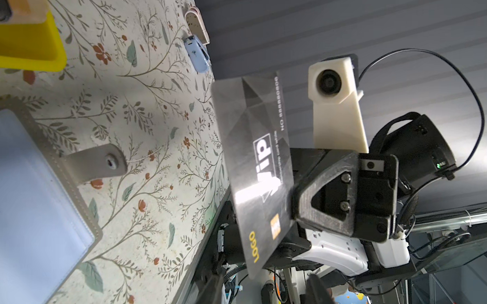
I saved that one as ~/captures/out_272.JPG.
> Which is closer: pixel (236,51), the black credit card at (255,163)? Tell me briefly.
The black credit card at (255,163), it seems.
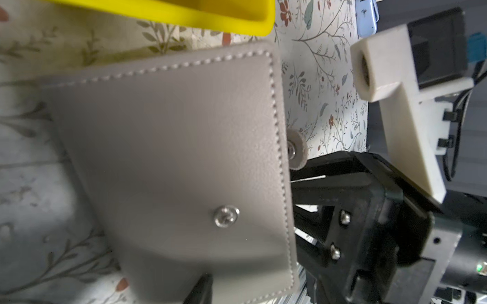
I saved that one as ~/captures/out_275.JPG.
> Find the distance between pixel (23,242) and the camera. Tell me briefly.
The camera is 0.081 m from pixel (23,242).
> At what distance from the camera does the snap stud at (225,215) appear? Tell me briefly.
It's 0.087 m away.
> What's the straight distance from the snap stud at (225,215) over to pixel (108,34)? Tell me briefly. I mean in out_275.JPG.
My estimate is 0.079 m.
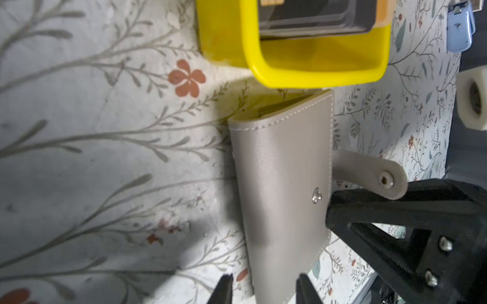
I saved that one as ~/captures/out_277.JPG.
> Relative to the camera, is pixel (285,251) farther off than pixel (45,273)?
yep
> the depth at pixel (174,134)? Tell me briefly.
The camera is 0.095 m from pixel (174,134).
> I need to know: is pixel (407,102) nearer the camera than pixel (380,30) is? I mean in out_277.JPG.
nope
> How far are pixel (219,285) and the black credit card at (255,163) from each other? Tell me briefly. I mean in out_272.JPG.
I get 0.049 m.
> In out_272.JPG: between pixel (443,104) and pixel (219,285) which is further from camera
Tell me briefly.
It's pixel (443,104).
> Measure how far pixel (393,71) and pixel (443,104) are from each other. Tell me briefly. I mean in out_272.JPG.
approx 0.158 m
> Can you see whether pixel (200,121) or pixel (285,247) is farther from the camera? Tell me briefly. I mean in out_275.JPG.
That would be pixel (285,247).
